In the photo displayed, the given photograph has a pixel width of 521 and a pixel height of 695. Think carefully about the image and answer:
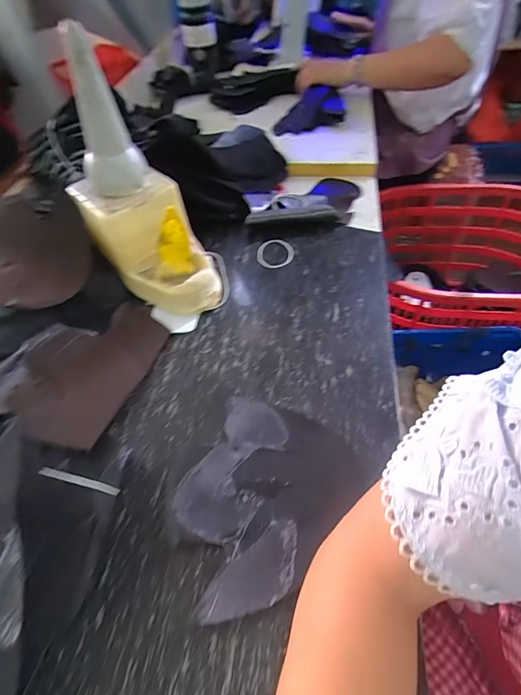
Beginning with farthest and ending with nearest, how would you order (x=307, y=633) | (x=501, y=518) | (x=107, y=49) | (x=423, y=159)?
(x=107, y=49) > (x=423, y=159) > (x=307, y=633) > (x=501, y=518)

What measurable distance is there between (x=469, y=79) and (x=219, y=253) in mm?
839

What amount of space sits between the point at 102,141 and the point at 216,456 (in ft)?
1.175

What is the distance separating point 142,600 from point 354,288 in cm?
40.2

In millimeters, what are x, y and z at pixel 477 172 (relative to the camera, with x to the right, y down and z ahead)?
(713, -577, 1197)

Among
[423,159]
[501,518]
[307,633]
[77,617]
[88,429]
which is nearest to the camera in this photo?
[501,518]

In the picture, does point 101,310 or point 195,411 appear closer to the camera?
point 195,411

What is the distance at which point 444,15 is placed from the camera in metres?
0.897

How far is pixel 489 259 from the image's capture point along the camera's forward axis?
112.8 cm

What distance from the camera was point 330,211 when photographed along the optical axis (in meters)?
0.554

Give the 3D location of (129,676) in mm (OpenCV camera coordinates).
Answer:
(-93, 236, 260)

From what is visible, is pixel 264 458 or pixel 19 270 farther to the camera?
pixel 19 270

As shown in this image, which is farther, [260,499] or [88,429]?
[88,429]

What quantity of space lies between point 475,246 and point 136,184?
1085 millimetres

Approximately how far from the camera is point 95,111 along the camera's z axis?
0.380 metres

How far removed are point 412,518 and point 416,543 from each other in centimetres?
1.2

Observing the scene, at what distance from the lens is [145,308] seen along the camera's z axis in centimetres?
47.6

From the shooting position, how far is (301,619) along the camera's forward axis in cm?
20.8

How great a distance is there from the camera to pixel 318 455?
34.4 cm

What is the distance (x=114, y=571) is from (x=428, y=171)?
1.239 m

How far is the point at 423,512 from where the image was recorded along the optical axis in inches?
7.55

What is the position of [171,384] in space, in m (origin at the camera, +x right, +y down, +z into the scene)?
(-0.100, 0.042, 0.409)

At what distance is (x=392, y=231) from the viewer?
3.689ft
